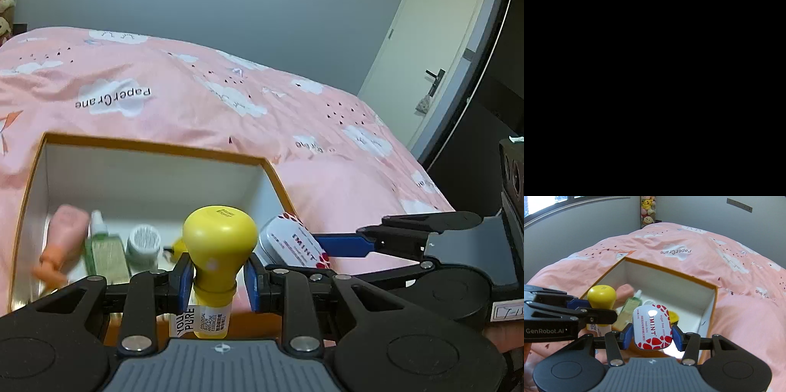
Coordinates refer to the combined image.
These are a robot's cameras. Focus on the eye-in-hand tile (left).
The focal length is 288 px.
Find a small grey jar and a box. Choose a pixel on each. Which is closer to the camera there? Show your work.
Small grey jar: at (143, 242), depth ~ 32.6 cm
Box: at (40, 174), depth ~ 27.2 cm
Comparison: 27.2 < 32.6
Closer to the camera: box
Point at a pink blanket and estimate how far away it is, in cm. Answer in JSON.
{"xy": [182, 89], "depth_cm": 62.5}
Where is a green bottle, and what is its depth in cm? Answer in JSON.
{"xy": [104, 250], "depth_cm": 30.2}
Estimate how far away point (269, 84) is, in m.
1.097
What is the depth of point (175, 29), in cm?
181.3
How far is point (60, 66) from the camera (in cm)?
57.3
